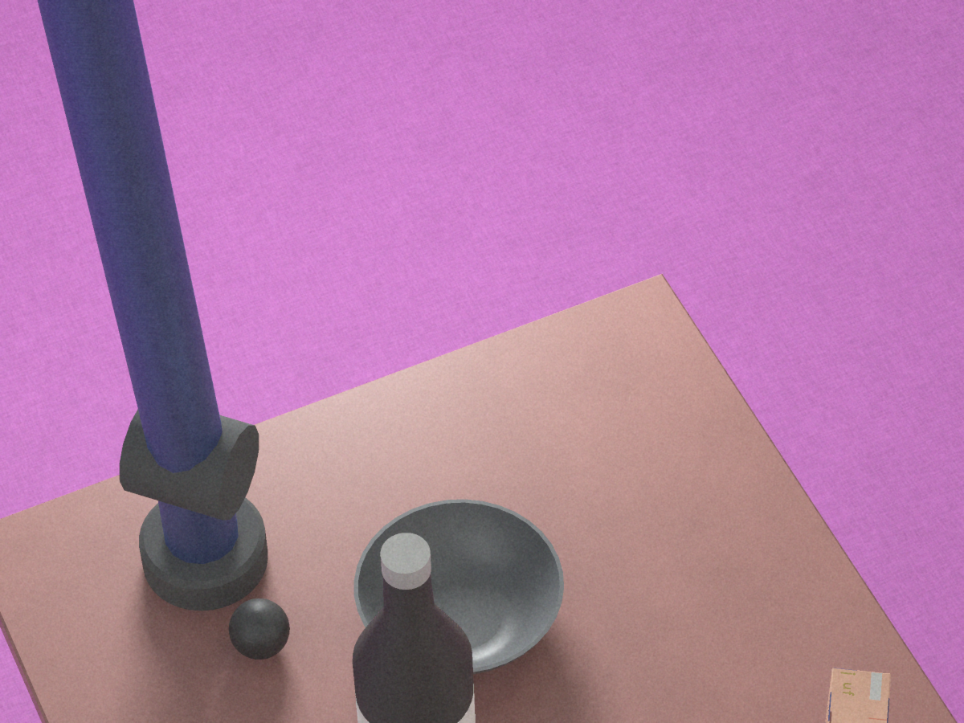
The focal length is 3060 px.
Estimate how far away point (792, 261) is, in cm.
335.3
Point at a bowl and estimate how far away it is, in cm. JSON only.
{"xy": [476, 575], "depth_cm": 219.1}
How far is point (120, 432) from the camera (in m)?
3.223
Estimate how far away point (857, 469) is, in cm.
317.5
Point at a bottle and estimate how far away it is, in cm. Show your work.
Location: (412, 647)
Endpoints: (363, 630), (459, 627)
Size in pixels = √((459 - 363)² + (630 - 627)²) = 96 px
Actual size ≈ 6.0 cm
Depth = focal length × actual size / size in pixels = 3060 × 6.0 / 96 = 191.2 cm
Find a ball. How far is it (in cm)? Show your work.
Location: (259, 629)
Endpoints: (259, 598), (259, 659)
Size in pixels = 659 - 598 = 61 px
Actual size ≈ 4.2 cm
Depth = focal length × actual size / size in pixels = 3060 × 4.2 / 61 = 210.7 cm
